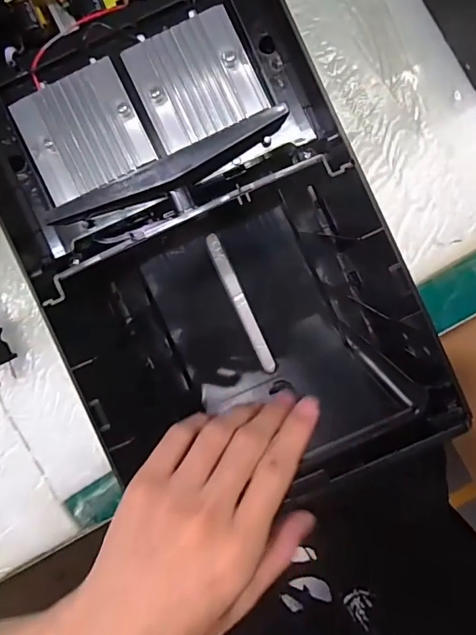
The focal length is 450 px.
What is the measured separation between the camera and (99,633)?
23.9cm

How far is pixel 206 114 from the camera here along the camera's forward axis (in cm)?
25.7

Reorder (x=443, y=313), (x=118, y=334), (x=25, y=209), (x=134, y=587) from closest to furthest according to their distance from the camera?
(x=134, y=587)
(x=25, y=209)
(x=118, y=334)
(x=443, y=313)

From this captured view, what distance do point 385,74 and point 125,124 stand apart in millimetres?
225

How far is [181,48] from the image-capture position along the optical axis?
24.8cm

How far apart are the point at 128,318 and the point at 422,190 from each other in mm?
262

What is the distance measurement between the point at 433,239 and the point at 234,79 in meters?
0.217

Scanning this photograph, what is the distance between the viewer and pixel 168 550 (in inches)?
9.22

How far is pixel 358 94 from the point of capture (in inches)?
13.71

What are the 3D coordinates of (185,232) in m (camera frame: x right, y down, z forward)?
(-0.042, -0.071, 0.353)

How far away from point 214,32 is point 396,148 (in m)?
0.185

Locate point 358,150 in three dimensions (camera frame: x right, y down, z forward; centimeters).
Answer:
(10.0, -14.1, 36.0)

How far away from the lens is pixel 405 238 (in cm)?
37.5

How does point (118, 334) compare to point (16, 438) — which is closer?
point (118, 334)

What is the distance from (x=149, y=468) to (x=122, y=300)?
0.480ft

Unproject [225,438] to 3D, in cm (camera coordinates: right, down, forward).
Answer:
(-0.8, 6.0, 26.4)

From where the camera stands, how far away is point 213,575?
0.767ft

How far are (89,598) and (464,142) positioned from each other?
39.2 centimetres

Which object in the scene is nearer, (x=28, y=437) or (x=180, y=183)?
(x=180, y=183)

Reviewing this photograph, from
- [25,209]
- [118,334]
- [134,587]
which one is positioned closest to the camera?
[134,587]

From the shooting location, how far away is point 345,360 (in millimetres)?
385

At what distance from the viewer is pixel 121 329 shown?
1.185 ft
